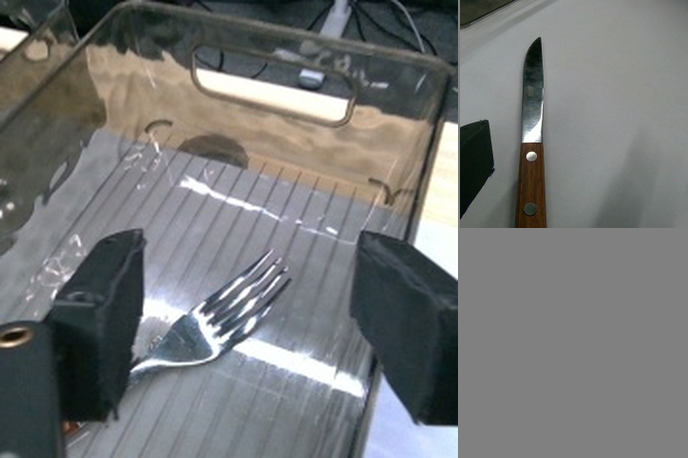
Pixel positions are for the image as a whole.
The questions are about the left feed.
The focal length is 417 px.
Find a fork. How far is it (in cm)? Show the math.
Position in the image: (214, 325)
Edge pixels: (160, 367), (287, 272)
Size in the image = sqrt((287 - 160)^2 + (367 - 272)^2) = 159 px
True size ≈ 7.3 cm
Distance = focal length * true size / size in the image = 417 * 7.3 / 159 = 19.1 cm
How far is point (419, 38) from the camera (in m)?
1.350
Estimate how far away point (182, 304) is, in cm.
19.4
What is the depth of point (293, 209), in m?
0.218
